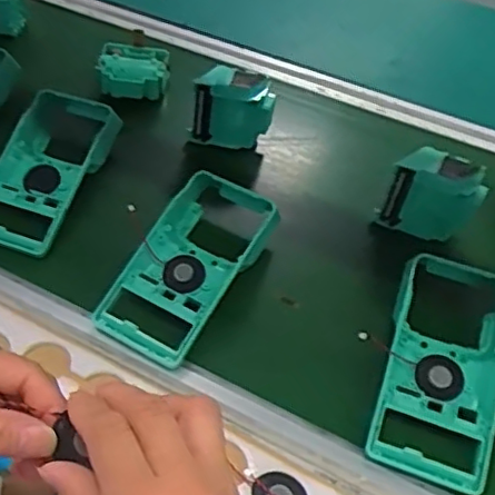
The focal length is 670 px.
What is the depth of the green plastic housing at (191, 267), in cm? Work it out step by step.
Opposite edges: (244, 188), (130, 349)
Actual span ~ 16.6 cm
Span in the image = sqrt((244 - 130)**2 + (349 - 188)**2) = 197 px
Depth = focal length * actual span / span in the image = 670 * 16.6 / 197 = 56.5 cm
